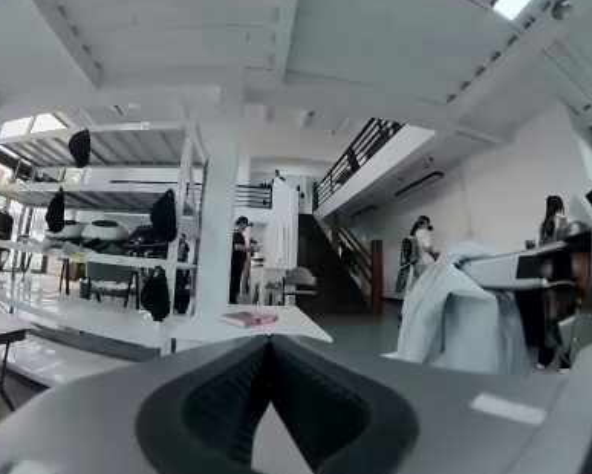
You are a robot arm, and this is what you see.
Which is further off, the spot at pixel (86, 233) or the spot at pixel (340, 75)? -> the spot at pixel (340, 75)
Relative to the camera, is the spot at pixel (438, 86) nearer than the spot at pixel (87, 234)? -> no
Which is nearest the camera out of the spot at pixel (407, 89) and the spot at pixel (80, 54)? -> the spot at pixel (80, 54)
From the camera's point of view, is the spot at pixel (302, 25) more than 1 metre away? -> yes
